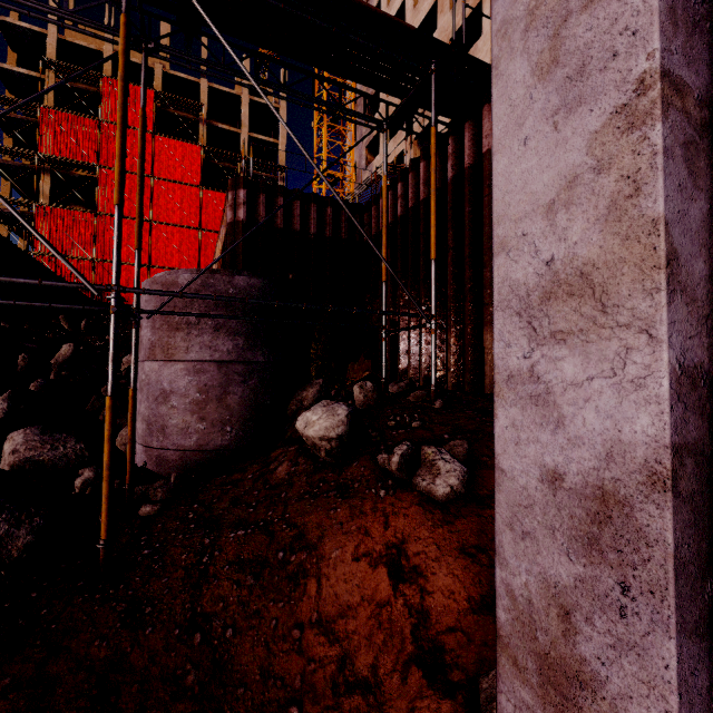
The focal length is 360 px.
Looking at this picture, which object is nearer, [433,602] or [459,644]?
[459,644]

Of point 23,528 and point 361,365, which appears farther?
point 361,365

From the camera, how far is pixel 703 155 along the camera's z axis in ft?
3.55

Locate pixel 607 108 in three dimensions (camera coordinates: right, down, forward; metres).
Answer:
(0.78, -0.77, 1.11)

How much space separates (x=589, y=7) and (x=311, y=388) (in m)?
6.11

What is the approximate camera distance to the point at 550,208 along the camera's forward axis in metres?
1.28

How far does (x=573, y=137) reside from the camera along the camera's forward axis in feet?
3.97

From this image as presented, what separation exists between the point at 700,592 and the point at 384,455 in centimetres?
301

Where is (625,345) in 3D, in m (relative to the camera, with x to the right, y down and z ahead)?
(0.79, -0.03, 1.05)

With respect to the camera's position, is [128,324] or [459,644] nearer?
[459,644]

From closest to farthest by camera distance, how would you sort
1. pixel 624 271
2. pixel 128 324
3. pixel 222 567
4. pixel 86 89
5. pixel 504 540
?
pixel 624 271 < pixel 504 540 < pixel 222 567 < pixel 128 324 < pixel 86 89

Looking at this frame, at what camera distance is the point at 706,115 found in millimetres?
1099

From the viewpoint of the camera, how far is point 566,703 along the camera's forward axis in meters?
1.18

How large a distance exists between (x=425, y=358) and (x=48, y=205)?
3562 centimetres

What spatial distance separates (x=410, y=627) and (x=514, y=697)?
1.29 m

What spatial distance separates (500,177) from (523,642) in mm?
1830

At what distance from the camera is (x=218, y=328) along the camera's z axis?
6.09 m

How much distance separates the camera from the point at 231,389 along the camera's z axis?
6.10 meters

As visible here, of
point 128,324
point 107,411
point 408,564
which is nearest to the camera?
point 408,564

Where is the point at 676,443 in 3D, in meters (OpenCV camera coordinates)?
(0.87, 0.24, 0.96)

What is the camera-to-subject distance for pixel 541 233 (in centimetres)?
131

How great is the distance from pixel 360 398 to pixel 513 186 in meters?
4.67

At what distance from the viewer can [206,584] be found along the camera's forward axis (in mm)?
3158
